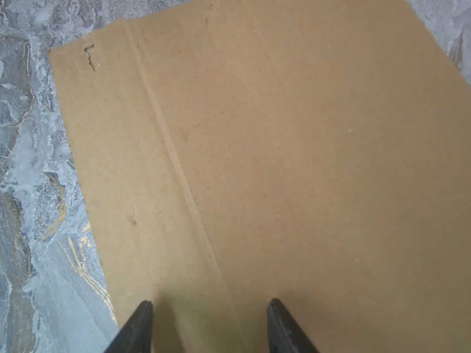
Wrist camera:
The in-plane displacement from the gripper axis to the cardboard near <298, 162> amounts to 0.047 metres right and 0.043 metres up.
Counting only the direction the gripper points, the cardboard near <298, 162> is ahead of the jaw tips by 0.047 metres.
